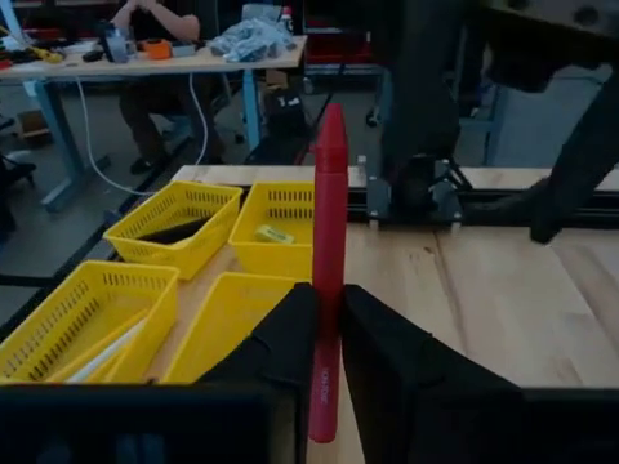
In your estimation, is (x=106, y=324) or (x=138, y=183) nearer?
(x=106, y=324)

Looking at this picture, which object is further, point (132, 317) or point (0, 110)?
point (0, 110)

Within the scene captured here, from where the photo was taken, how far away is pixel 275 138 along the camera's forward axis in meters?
2.696

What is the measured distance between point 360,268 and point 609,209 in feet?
1.148

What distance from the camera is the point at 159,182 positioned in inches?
98.64

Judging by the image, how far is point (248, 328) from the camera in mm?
417

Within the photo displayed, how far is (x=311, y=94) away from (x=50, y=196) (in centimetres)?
221.7

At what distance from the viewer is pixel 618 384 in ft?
1.177

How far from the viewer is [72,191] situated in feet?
8.091

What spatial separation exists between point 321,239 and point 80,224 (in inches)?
94.81

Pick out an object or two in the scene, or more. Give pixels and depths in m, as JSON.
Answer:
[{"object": "yellow bins", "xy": [172, 226], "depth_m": 0.575}, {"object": "red crayon", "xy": [325, 258], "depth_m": 0.099}]

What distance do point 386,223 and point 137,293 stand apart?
323 millimetres

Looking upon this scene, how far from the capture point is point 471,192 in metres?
0.592

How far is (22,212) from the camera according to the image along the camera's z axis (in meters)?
2.305

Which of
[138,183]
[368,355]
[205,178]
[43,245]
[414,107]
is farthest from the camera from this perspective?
[138,183]

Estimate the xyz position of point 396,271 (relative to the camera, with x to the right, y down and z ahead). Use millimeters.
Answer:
(102, 46, 496)

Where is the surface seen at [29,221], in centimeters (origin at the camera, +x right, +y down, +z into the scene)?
(-153.7, -6.0, 222.2)

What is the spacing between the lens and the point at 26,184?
2.589 m
